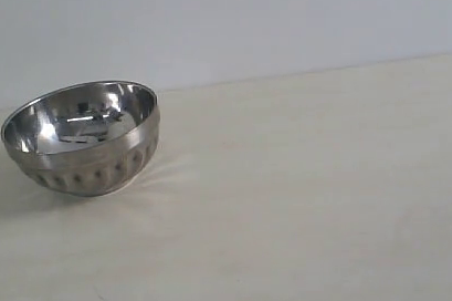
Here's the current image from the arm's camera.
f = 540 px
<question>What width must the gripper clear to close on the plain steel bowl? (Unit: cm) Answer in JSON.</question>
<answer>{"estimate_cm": 11.9}</answer>
